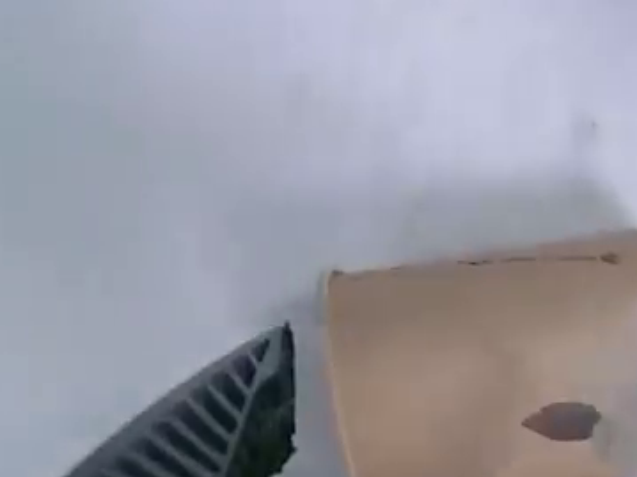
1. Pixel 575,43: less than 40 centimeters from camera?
yes
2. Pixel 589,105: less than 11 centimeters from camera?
no
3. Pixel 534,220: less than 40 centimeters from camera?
yes
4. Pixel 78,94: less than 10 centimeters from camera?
no
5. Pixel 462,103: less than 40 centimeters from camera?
yes
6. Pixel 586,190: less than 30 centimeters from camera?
yes
